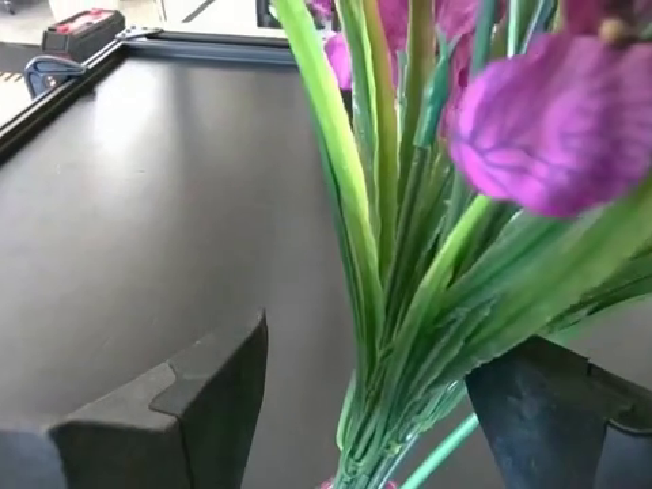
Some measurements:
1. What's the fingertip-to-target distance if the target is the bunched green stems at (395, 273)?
~2.6 cm.
